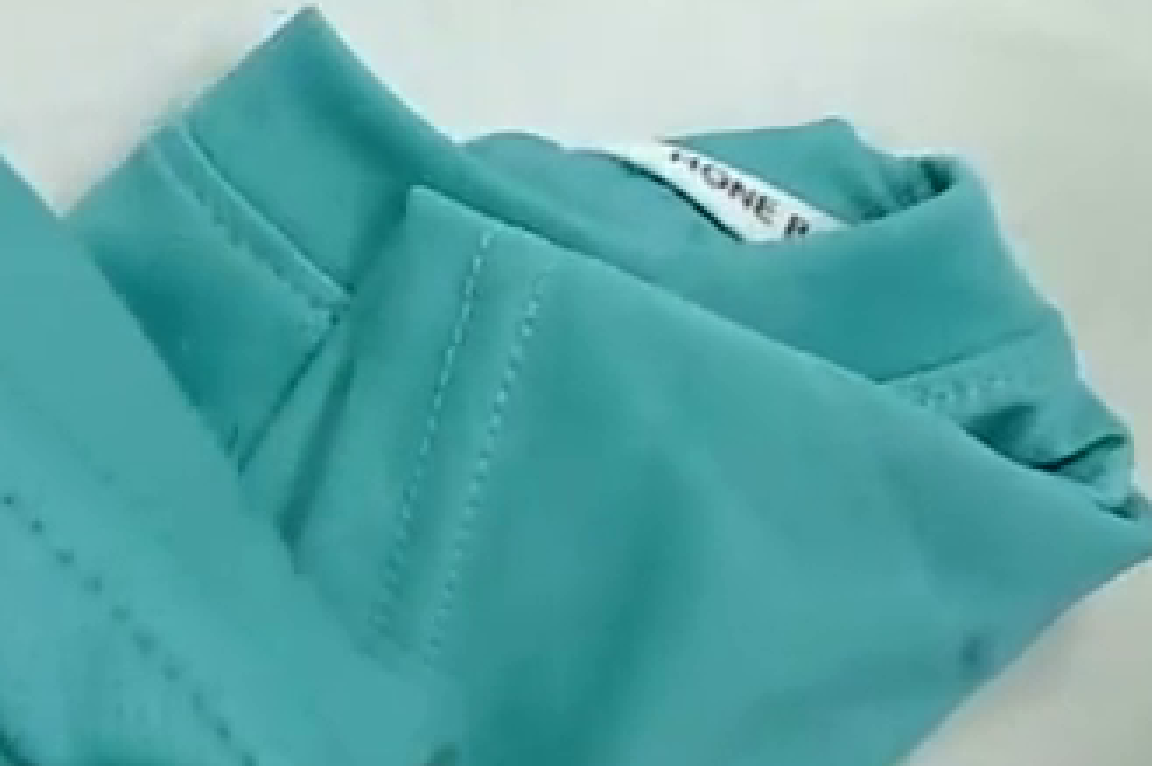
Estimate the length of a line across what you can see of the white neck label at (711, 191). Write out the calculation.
Physical size ≈ 2.6 cm
Edge pixels: (606, 144), (808, 234)
Size in the image = √((808 − 606)² + (234 − 144)²) = 221 px
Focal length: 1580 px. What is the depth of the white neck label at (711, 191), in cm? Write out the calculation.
Distance from the camera = focal length × physical size / size in the image = 1580 × 2.6 / 221 = 18.6 cm
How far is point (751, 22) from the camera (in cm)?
20.0
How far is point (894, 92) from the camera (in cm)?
20.0
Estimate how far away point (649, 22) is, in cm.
20.0
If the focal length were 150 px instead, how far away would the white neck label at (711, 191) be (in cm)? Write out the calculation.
Distance from the camera = focal length × physical size / size in the image = 150 × 2.6 / 221 = 1.8 cm
